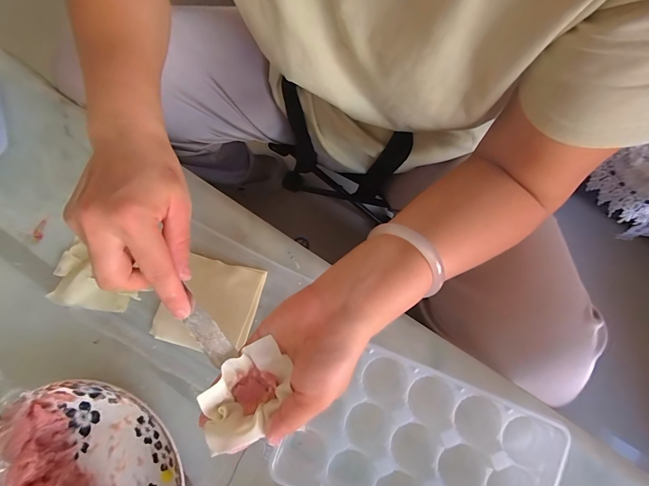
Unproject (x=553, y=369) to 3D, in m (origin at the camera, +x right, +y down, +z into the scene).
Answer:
(0.211, 0.116, 0.313)

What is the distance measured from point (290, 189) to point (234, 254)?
45.8 cm

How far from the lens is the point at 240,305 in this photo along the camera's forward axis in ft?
1.098

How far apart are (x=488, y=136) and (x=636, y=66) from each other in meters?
0.143

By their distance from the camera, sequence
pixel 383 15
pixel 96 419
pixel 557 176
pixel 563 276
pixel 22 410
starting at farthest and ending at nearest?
pixel 563 276
pixel 96 419
pixel 22 410
pixel 557 176
pixel 383 15

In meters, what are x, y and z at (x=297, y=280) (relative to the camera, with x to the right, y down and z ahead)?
(-0.027, 0.038, 0.339)

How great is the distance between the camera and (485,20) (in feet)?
0.657

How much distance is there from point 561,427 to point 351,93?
343 mm

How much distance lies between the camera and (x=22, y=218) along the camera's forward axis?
1.187 feet

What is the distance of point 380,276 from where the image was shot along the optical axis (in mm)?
248

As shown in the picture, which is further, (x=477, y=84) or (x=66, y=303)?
(x=66, y=303)

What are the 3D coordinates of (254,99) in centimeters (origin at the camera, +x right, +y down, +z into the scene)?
(-9.7, -19.8, 47.2)

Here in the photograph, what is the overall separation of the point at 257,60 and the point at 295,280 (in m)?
0.307

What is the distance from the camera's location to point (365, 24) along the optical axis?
9.67 inches

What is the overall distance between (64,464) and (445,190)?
1.366 ft

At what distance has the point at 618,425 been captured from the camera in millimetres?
761

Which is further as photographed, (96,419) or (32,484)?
(96,419)

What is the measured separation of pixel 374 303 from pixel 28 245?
0.370m

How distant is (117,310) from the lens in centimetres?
34.3

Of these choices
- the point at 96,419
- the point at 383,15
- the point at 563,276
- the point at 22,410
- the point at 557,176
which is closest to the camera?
the point at 383,15

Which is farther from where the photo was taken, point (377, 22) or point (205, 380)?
point (205, 380)

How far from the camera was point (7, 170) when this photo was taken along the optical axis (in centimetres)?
36.1

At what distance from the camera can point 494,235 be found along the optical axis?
279mm
